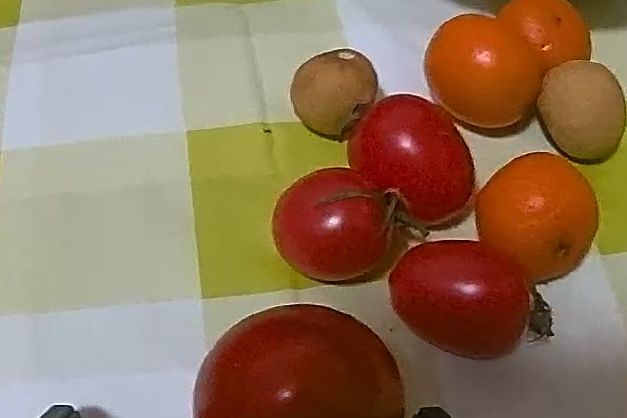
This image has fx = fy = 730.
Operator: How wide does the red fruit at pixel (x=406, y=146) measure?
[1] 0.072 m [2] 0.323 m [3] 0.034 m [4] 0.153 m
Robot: [3]
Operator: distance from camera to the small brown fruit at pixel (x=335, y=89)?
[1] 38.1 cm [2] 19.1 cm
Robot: [2]
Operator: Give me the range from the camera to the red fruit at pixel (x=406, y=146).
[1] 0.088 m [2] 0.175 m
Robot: [2]
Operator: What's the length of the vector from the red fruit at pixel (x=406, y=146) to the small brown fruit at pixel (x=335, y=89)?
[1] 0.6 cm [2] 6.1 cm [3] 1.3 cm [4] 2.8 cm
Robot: [4]
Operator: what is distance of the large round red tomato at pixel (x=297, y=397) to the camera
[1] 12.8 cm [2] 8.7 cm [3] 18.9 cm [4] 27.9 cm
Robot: [1]
